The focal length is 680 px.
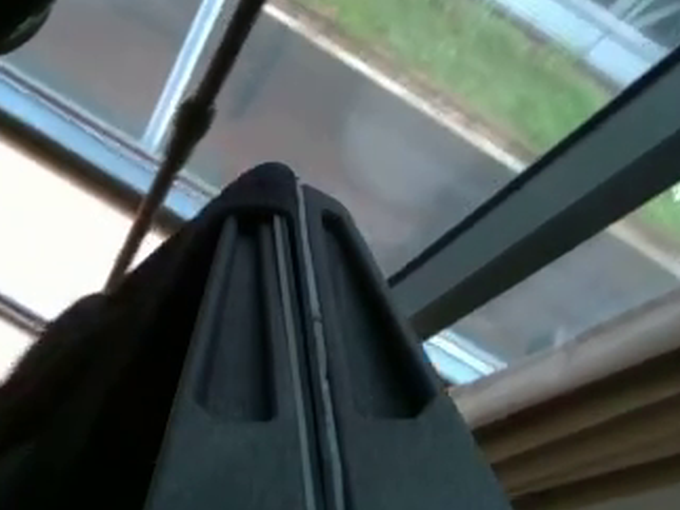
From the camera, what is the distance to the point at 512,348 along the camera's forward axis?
160.2 cm

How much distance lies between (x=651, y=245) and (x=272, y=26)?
2.508ft

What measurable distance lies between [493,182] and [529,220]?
21.1cm

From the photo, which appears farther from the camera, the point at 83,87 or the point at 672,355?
the point at 83,87

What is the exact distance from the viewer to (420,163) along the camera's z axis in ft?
4.502

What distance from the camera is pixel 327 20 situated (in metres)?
1.185

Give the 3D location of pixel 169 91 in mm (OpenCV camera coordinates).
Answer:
(-363, -349, 1413)

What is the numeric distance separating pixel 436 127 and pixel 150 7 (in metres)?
0.589

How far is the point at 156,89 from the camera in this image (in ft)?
4.652

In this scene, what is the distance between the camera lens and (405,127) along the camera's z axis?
4.312 ft

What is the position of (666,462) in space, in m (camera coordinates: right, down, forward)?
(0.550, 0.354, 1.267)

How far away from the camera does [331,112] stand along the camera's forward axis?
4.381 ft

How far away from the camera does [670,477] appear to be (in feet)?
4.226

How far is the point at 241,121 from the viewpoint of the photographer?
1.417 m

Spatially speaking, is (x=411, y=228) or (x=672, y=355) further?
(x=411, y=228)

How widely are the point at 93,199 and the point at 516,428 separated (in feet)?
3.283

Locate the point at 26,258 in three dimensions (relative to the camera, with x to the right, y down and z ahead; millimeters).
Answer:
(-646, 7, 1334)

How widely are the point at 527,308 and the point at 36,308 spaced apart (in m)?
1.006

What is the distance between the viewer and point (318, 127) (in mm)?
1370

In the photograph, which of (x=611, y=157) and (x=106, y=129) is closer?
(x=611, y=157)

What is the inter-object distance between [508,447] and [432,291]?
315 millimetres
